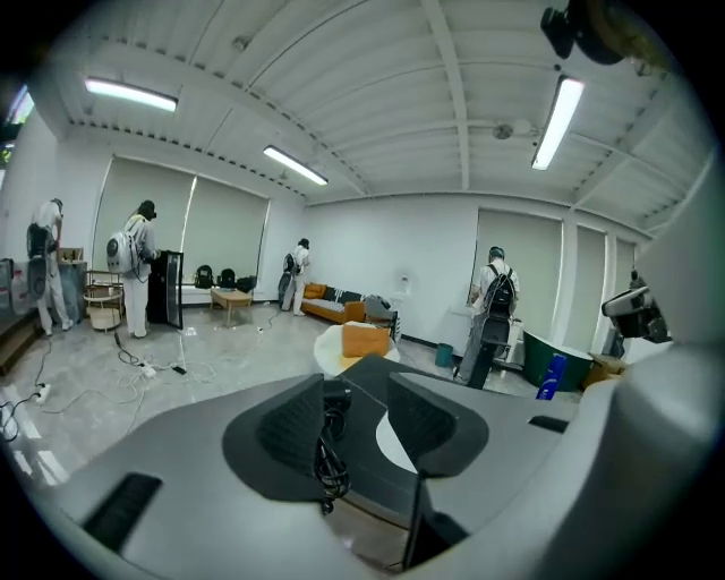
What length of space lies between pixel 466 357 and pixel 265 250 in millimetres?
4585

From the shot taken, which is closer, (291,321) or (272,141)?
(272,141)

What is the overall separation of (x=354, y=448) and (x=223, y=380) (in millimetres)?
1637

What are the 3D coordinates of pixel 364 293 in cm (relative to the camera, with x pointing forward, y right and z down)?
(363.6, 8.3, 10.9)

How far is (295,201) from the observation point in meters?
4.204

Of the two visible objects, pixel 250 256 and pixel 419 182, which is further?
pixel 250 256

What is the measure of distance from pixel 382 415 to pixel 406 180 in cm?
359.1

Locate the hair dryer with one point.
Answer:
[334,397]

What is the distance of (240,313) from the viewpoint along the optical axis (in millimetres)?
2985

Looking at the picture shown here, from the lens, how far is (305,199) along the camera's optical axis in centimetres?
445.2

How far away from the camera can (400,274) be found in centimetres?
308.0

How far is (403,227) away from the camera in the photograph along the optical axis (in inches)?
126.25

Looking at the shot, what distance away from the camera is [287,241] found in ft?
14.222

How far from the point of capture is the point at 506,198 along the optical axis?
2.246 metres

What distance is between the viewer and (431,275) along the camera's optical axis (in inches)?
116.12

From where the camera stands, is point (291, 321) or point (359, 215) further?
point (359, 215)

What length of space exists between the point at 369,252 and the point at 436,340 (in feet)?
7.210

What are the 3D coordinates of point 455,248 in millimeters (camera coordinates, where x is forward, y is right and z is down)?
(2733, 1678, -708)
